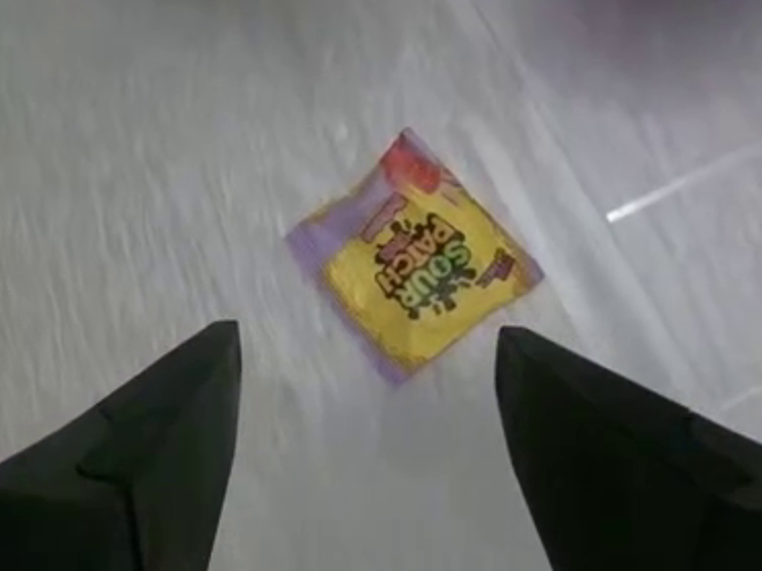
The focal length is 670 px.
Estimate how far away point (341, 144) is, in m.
0.295
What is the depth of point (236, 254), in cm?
29.9
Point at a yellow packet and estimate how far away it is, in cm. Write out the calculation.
Position in the image: (425, 265)
Endpoints: (349, 192), (471, 330)
Size in pixels = sqrt((471 - 349)^2 + (330 - 192)^2) = 184 px
Actual size: about 7.7 cm
Depth = focal length * actual size / size in pixels = 670 * 7.7 / 184 = 28.0 cm
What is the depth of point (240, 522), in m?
0.274
